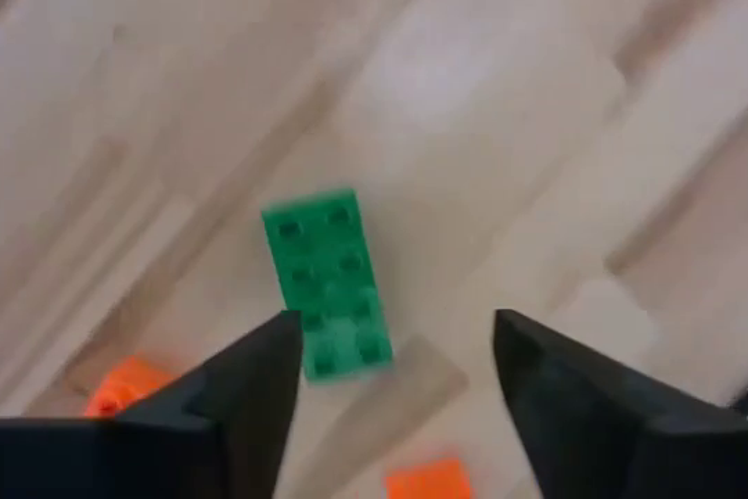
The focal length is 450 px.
1. If someone pokes the right side of the orange block at pixel x=428, y=477 from the camera's perspective, does it slide closer or farther with respect to the green block at pixel x=313, y=223?
Closer
2. To drag a selection box from the center of the orange block at pixel x=428, y=477 to the center of the green block at pixel x=313, y=223 in top-origin pixel coordinates, would the y displacement be positive or negative?
Negative
3. Imagine a barrier running down the right edge of the frame. Which would be nearer to it sideways, the orange block at pixel x=428, y=477 or the green block at pixel x=313, y=223?
The orange block
